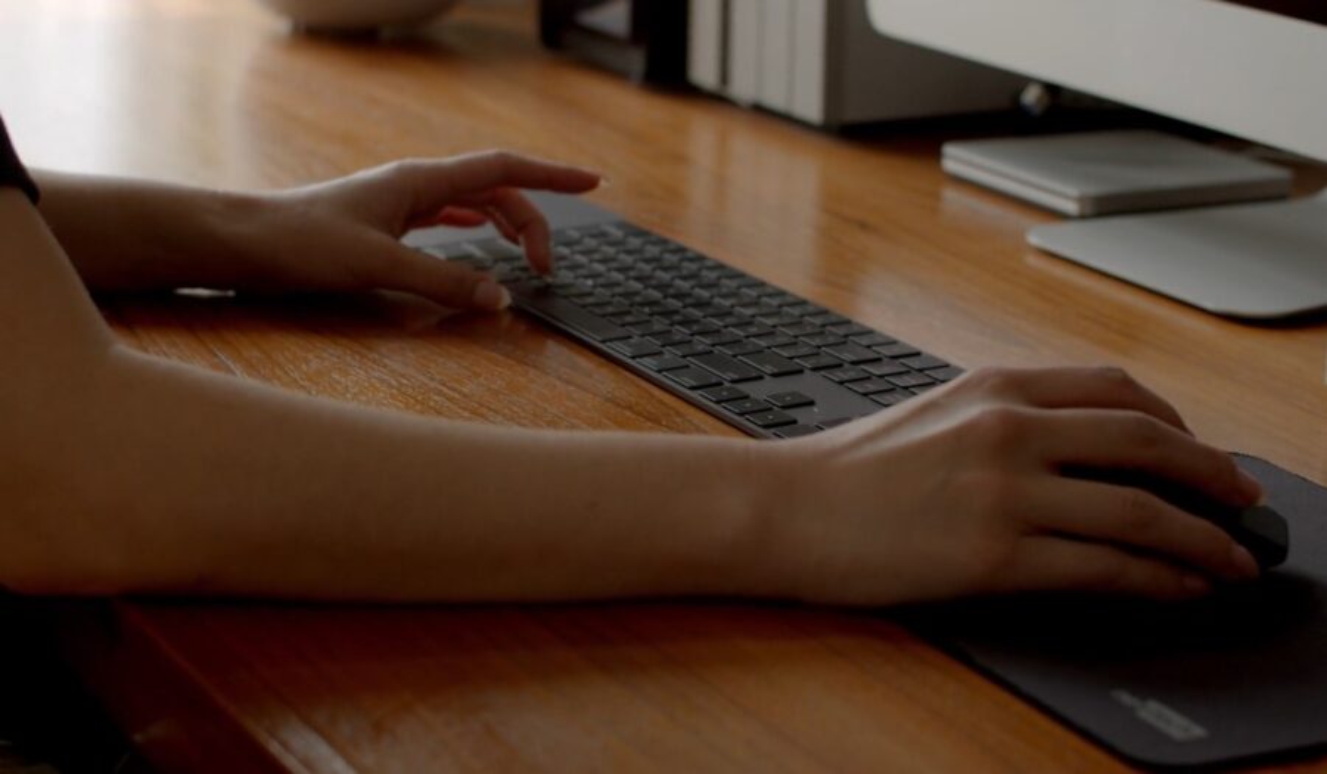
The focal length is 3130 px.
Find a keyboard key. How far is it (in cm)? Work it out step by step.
Pixel: (574, 317)
Edges: (519, 297), (628, 338)
Span in the image = sqrt((628 - 519)^2 + (338 - 297)^2) = 116 px
Actual span: about 4.9 cm
Depth = focal length * actual span / span in the image = 3130 * 4.9 / 116 = 132.2 cm
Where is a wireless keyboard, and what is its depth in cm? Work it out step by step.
Pixel: (706, 328)
Edges: (428, 243), (919, 394)
Span in the image = sqrt((919 - 428)^2 + (394 - 243)^2) = 514 px
Actual span: about 21.1 cm
Depth = focal length * actual span / span in the image = 3130 * 21.1 / 514 = 128.5 cm
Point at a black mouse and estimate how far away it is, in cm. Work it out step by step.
Pixel: (1224, 516)
Edges: (1068, 472), (1289, 546)
Span in the image = sqrt((1289 - 1068)^2 + (546 - 472)^2) = 233 px
Actual span: about 7.8 cm
Depth = focal length * actual span / span in the image = 3130 * 7.8 / 233 = 104.8 cm
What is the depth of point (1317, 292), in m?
1.382
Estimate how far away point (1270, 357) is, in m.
1.304
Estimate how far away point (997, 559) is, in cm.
102.7
